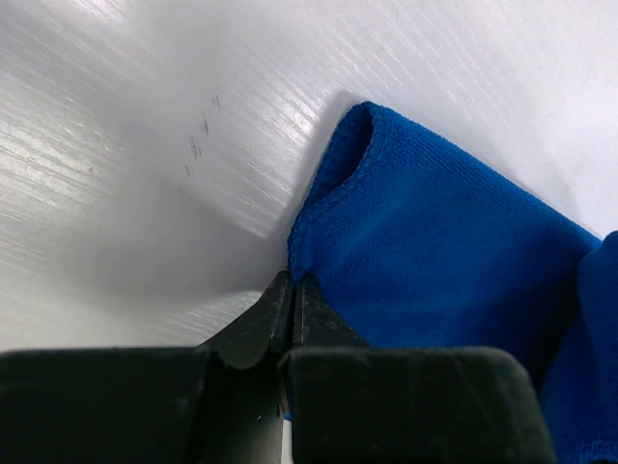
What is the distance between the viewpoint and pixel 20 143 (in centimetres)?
9.6

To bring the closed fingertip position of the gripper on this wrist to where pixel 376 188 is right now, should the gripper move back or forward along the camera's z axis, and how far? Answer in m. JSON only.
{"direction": "back", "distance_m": 0.020}

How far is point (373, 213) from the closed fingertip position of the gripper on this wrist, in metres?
0.040

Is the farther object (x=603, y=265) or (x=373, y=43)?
(x=603, y=265)

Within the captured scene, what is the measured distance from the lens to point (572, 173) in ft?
0.556

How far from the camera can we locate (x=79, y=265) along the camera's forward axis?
4.46 inches

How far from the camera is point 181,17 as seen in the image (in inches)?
3.81

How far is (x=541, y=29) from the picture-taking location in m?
0.133

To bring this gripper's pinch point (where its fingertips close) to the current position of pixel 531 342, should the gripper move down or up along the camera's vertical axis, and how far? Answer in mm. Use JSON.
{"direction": "down", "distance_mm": 43}

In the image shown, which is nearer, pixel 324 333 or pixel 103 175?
pixel 324 333

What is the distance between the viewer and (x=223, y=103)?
109 mm

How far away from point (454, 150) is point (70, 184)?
12.4 cm

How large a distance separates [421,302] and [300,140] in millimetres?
90

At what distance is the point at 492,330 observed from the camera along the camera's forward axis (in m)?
0.193

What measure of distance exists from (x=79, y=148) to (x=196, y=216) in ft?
0.119

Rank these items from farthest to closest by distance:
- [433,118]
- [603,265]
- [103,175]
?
[603,265] > [433,118] > [103,175]

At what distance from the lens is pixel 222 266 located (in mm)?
130

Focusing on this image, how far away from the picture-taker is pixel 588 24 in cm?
13.9

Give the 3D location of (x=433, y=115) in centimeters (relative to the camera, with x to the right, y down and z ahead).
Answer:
(4.4, -4.2, 13.3)

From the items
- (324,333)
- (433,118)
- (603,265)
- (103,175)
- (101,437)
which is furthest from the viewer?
(603,265)

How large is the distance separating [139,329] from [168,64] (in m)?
0.086

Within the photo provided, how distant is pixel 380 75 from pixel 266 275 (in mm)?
78

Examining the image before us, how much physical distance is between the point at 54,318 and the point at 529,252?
0.193 meters

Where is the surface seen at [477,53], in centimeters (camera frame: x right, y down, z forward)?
(5.9, -6.2, 12.9)

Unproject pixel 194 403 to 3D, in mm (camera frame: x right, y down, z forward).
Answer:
(-10, 15, 34)

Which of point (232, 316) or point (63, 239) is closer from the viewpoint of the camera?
point (63, 239)

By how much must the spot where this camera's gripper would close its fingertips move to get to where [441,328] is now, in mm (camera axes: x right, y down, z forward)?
(70, 29, 29)
